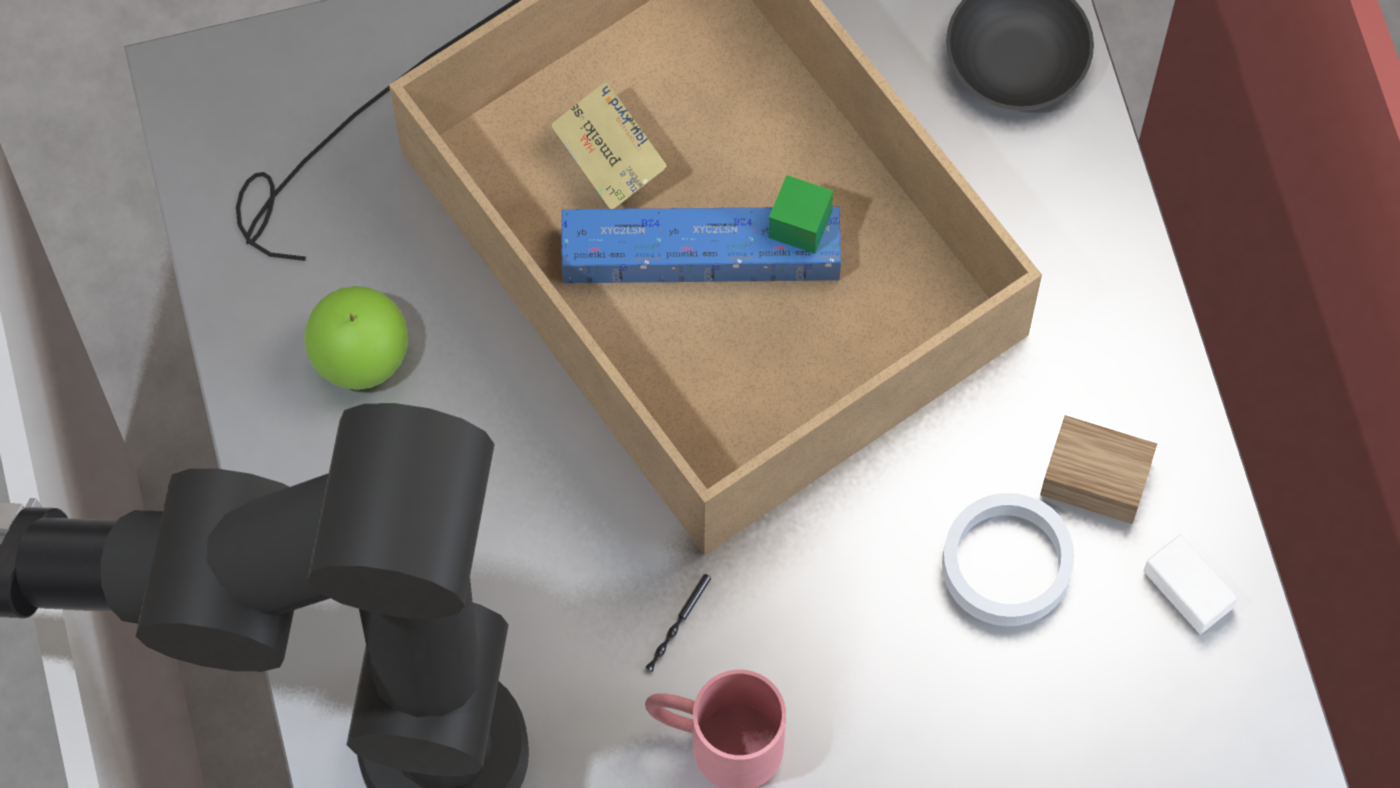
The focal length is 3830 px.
- Estimate depth: the mug @ (730, 727). Answer in meters. Format: JSON
- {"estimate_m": 2.77}
- the depth at the cube @ (800, 214) in meters? Format: JSON
- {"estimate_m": 2.84}
- Next: point (1387, 98) or point (1122, 43), which is closer to the camera? Format: JSON
- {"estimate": "point (1387, 98)"}
- Distance from the mug @ (730, 727) to the cube @ (800, 214) in meters? Format: JSON
- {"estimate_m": 0.38}
- Please tell me the depth of point (963, 221) as seen from the camera. Answer in meters. Format: JSON
- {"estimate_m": 2.84}
- How far back from the lens is the box @ (689, 247) in meters? Format: JSON
- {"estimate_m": 2.87}
- Point (1076, 410) is how far from the camera in meters? Format: JSON
- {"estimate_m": 2.86}
